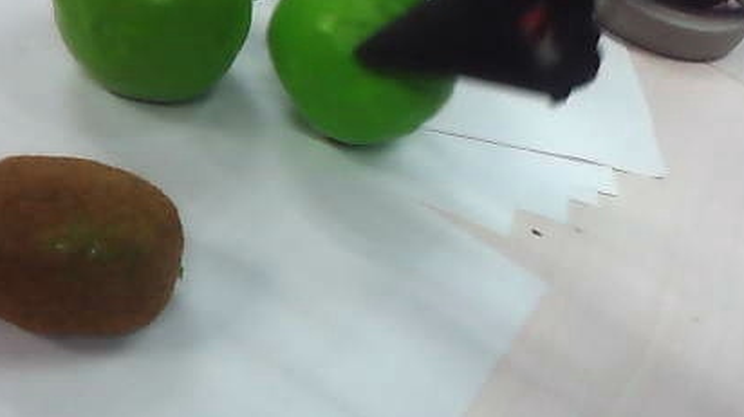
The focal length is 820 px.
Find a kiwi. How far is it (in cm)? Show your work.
Position in the image: (65, 246)
Endpoints: (65, 157), (65, 334)
Span in the image = 334 - 157 = 177 px
Physical span: about 5.7 cm
Depth = focal length * physical span / span in the image = 820 * 5.7 / 177 = 26.4 cm
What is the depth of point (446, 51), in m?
0.304
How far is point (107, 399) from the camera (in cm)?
27.4
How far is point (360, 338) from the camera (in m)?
0.320
